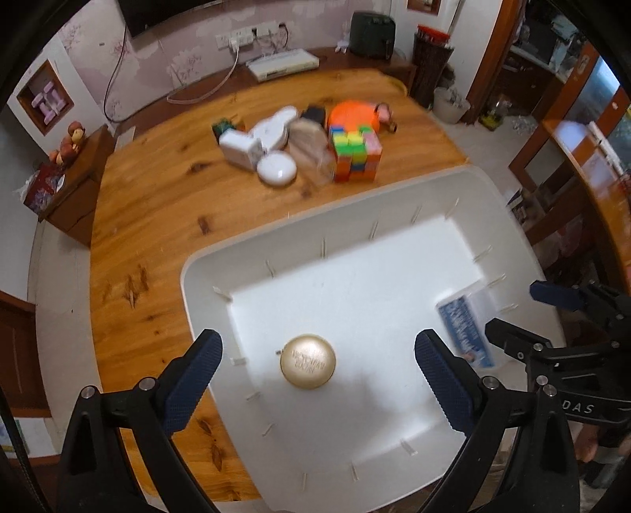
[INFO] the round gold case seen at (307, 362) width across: 5.2 cm
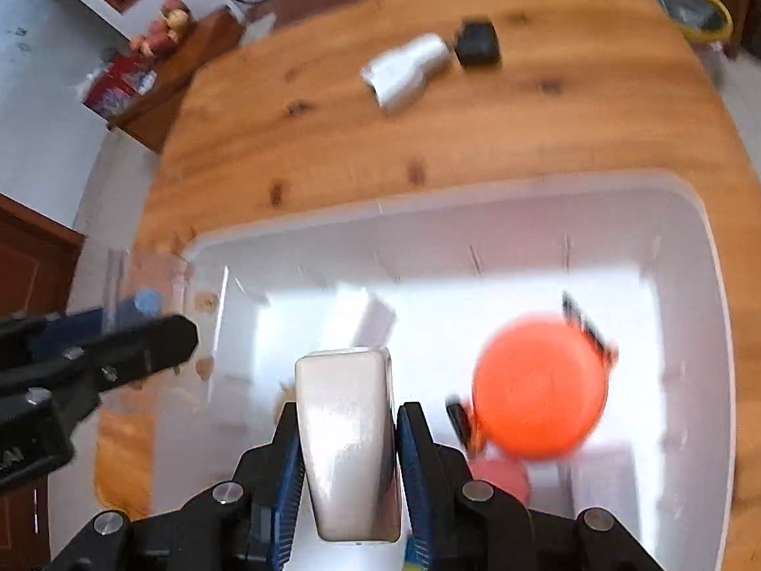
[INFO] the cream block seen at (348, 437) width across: 2.3 cm
